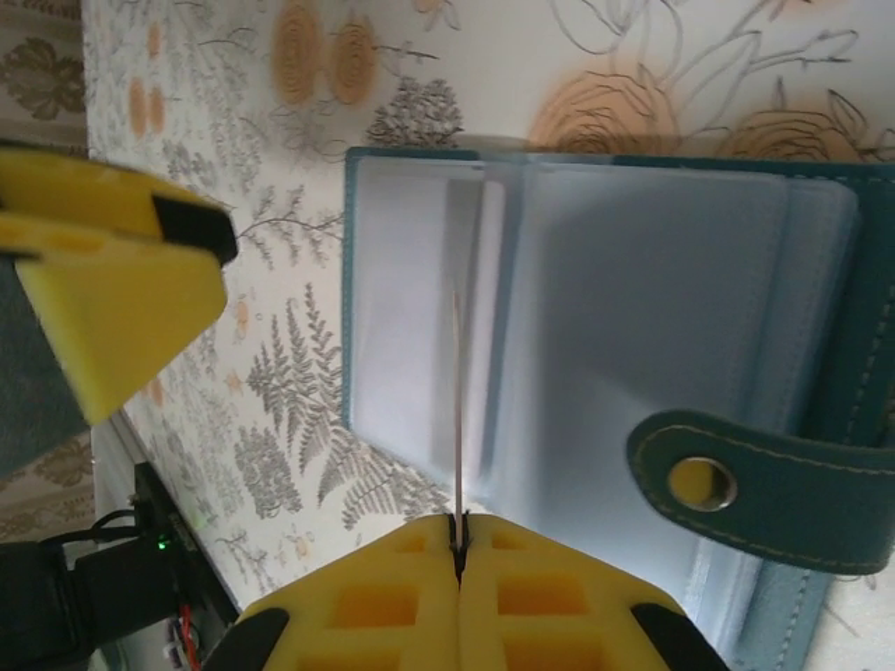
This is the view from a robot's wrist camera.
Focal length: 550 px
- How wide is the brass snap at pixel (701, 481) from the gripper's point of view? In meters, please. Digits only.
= 0.010
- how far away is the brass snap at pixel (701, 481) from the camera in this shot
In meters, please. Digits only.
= 0.087
